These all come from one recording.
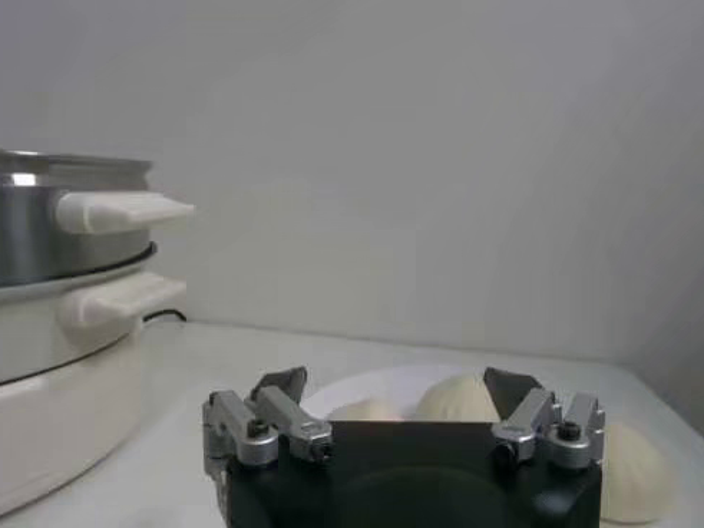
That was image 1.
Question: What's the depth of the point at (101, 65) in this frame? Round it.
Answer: Maybe 63 centimeters.

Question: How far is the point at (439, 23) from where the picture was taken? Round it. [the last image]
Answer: Estimated at 55 centimeters.

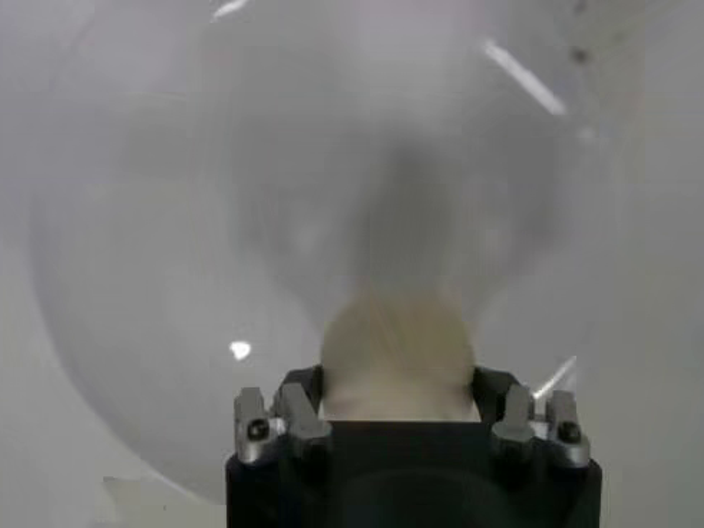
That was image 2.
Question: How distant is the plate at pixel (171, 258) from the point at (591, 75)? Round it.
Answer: Around 28 centimeters.

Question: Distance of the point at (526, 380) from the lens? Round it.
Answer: About 29 centimeters from the camera.

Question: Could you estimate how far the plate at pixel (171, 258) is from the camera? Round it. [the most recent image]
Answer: Approximately 27 centimeters.

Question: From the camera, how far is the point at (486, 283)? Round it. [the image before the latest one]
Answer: It's 60 centimeters away.

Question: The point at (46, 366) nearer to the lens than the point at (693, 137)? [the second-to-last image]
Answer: Yes.

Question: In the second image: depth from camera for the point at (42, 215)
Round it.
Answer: The depth is 26 centimeters.

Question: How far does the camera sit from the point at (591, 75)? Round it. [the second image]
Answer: I'd say 29 centimeters.

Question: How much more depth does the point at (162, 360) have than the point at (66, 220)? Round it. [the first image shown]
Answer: Just about 25 centimeters.

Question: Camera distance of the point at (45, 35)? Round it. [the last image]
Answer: Around 27 centimeters.

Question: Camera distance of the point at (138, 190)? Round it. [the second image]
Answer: The depth is 27 centimeters.

